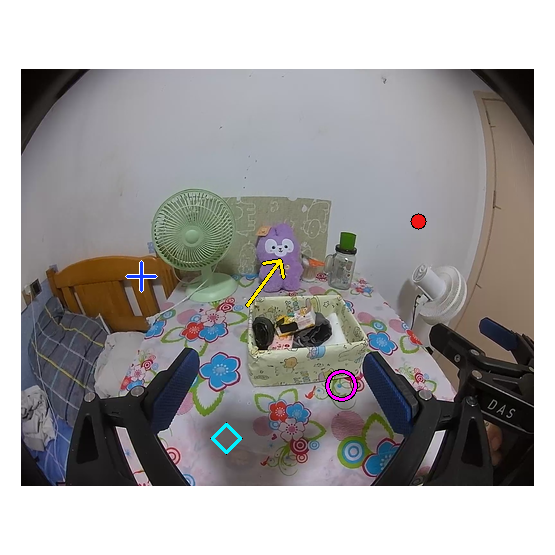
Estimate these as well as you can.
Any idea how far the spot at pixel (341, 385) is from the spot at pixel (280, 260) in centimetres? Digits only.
39.9

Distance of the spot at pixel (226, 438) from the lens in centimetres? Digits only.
23.3

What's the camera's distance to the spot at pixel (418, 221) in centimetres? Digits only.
68.9

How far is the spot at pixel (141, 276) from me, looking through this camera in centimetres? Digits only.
63.2

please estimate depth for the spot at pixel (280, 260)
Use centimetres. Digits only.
59.6

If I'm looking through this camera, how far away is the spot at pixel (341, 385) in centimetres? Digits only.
32.8

